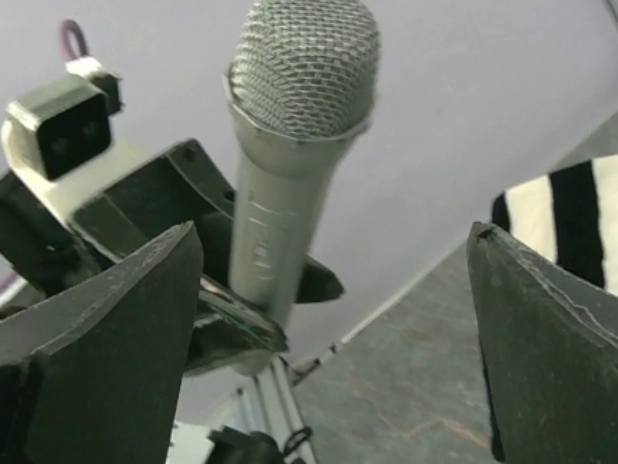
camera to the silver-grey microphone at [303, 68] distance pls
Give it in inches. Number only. 6.9
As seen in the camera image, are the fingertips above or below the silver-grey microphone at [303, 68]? below
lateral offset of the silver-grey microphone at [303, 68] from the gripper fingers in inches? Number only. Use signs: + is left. 0.3
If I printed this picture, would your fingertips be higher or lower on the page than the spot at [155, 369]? higher
